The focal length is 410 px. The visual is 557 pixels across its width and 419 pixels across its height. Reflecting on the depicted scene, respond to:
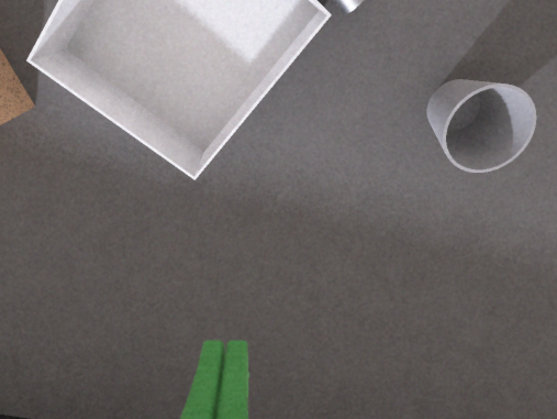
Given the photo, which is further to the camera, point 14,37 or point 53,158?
point 53,158

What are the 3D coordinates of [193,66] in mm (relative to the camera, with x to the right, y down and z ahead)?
(-82, -139, 399)

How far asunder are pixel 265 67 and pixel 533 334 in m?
0.53

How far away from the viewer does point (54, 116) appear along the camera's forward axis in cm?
42.3

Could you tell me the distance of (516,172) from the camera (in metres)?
0.46

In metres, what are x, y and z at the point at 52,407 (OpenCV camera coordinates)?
(-0.356, 0.310, 0.645)

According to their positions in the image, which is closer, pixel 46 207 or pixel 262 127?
pixel 262 127

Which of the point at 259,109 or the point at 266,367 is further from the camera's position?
the point at 266,367

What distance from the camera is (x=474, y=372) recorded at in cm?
62.4

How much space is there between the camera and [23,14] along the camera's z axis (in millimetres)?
377

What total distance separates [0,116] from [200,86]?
0.590ft

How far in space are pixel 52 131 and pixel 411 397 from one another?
62.7cm

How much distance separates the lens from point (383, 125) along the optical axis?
43.5 cm

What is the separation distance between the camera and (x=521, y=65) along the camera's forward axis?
0.41m

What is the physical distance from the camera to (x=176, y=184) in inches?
18.22

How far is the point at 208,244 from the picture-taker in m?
0.50

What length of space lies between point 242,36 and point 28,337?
499 millimetres
